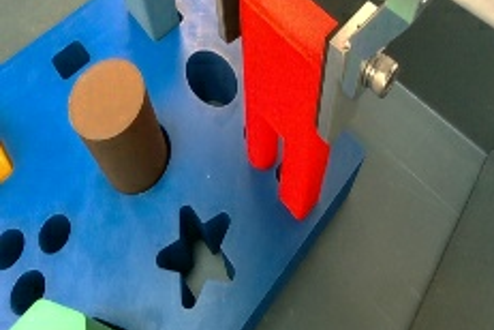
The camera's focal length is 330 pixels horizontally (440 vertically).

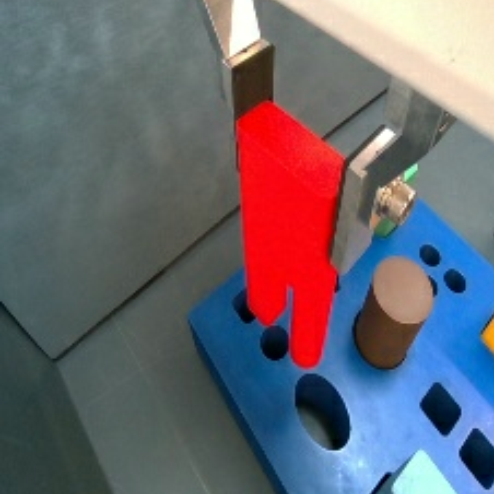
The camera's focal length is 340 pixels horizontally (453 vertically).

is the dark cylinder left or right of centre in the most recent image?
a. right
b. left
a
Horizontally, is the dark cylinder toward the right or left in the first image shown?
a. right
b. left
b
